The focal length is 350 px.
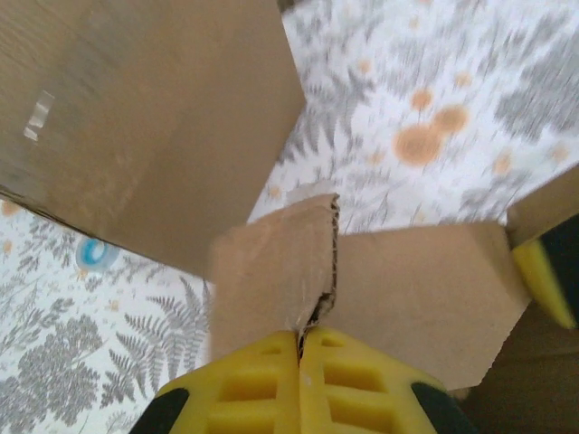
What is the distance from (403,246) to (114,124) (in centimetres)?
17.0

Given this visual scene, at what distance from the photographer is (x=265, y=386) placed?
2.80 inches

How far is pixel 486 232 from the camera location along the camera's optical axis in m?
0.159

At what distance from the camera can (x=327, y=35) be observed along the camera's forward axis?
44.0cm

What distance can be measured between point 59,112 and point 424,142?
30.7 cm

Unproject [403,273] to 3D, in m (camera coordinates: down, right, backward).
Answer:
(0.024, 0.048, -0.153)

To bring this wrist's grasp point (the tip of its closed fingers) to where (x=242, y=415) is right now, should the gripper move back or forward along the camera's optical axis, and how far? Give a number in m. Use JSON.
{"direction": "back", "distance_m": 0.035}

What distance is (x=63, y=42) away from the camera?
0.170m

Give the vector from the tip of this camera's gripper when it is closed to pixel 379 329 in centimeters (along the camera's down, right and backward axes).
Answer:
(1.1, 3.3, -4.8)

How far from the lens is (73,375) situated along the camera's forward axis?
36.7cm

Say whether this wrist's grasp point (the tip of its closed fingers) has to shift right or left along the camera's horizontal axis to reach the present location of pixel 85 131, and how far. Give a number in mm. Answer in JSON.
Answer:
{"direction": "left", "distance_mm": 113}

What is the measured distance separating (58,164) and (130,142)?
0.137 feet

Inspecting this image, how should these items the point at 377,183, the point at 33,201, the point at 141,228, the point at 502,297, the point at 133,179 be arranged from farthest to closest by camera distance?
the point at 377,183
the point at 141,228
the point at 133,179
the point at 33,201
the point at 502,297

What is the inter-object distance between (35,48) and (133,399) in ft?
1.029

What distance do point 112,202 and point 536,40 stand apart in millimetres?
425

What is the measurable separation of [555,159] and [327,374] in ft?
1.123

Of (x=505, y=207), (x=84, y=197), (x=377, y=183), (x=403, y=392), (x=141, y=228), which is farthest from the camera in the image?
(x=377, y=183)

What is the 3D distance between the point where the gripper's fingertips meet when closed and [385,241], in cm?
8.2

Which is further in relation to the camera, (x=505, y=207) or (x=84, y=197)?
(x=505, y=207)

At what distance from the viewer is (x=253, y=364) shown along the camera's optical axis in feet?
0.236

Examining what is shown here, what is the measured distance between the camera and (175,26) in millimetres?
213

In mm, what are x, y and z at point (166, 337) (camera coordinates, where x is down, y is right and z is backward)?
(121, -128, -353)

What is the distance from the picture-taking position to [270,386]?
0.230 ft

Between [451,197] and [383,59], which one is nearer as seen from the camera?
[451,197]

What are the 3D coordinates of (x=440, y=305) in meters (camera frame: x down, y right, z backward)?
(0.037, 0.062, -0.147)

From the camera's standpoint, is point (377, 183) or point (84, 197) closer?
point (84, 197)

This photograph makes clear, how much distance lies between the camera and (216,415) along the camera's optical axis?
5.8 cm
